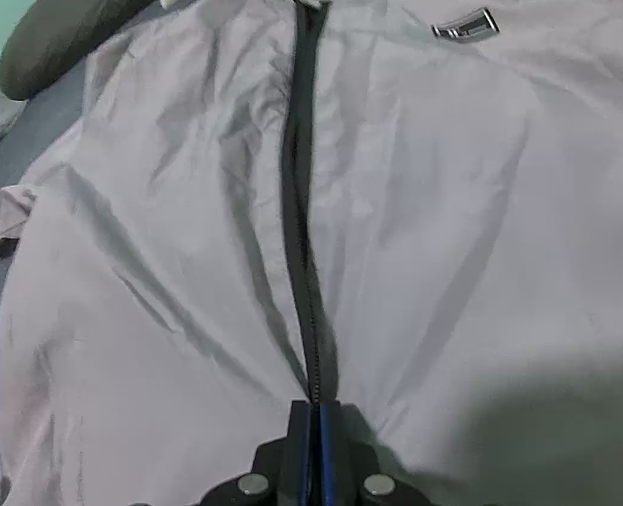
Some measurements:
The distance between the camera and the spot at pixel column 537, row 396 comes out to 8.6 centimeters.
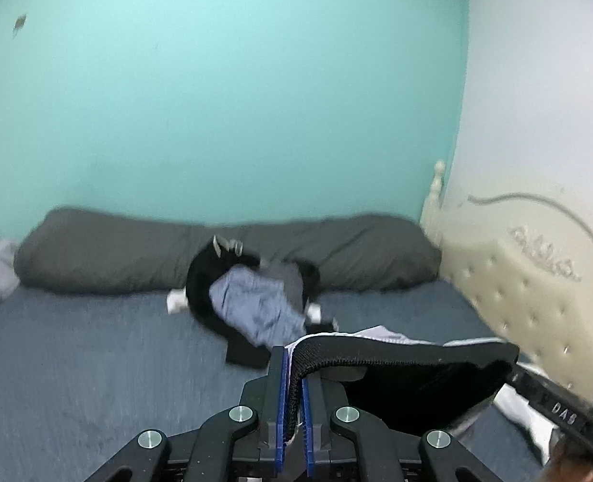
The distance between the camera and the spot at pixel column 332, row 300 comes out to 110.1 centimeters.
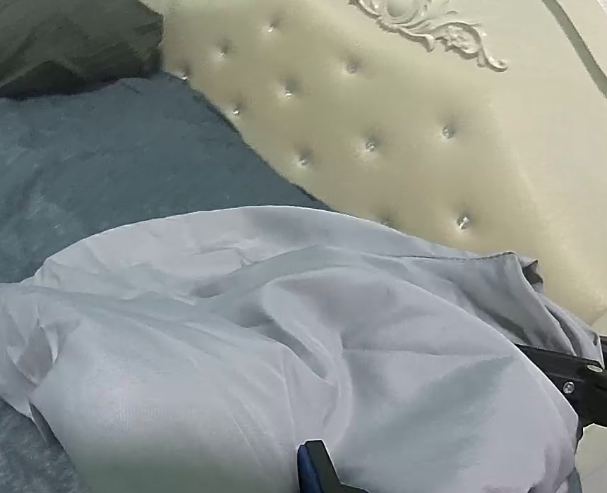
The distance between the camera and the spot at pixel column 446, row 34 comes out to 60.5 centimeters.
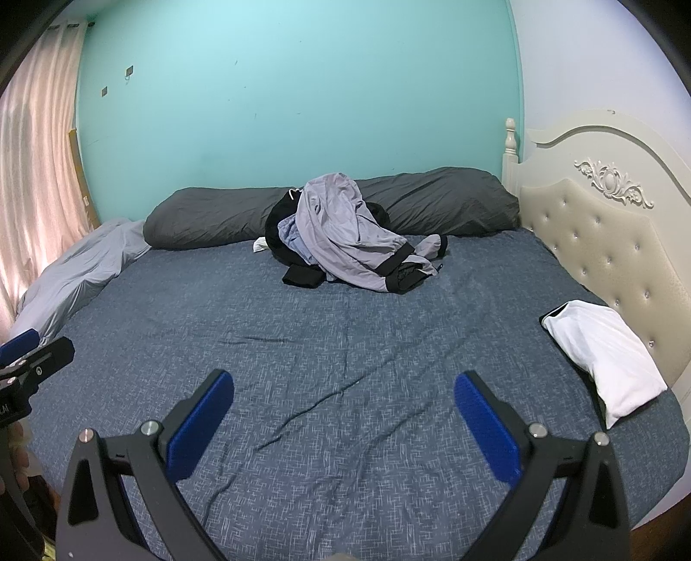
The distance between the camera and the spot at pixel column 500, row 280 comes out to 74.7 centimeters.
